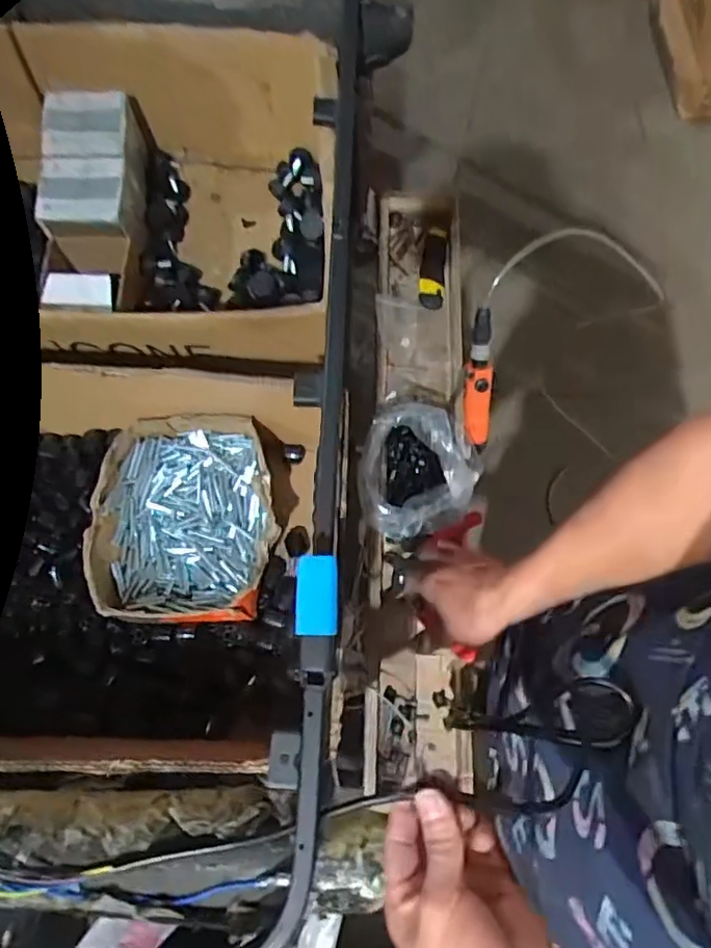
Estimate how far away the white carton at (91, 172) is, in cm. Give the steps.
Edge pixels: (103, 91), (90, 271)
Real size ~ 20.2 cm
Apparent size = sqrt((103 - 90)**2 + (271 - 91)**2) = 180 px
Focal length ~ 610 px
Distance from the camera = focal length * real size / apparent size = 610 * 20.2 / 180 = 68.5 cm
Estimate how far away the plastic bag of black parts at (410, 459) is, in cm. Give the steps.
Edge pixels: (409, 398), (409, 542)
Real size ~ 18.6 cm
Apparent size = 542 - 398 = 144 px
Distance from the camera = focal length * real size / apparent size = 610 * 18.6 / 144 = 78.8 cm
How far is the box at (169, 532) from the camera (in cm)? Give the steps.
Edge pixels: (180, 417), (180, 623)
Real size ~ 19.9 cm
Apparent size = 623 - 417 = 206 px
Distance from the camera = focal length * real size / apparent size = 610 * 19.9 / 206 = 58.9 cm
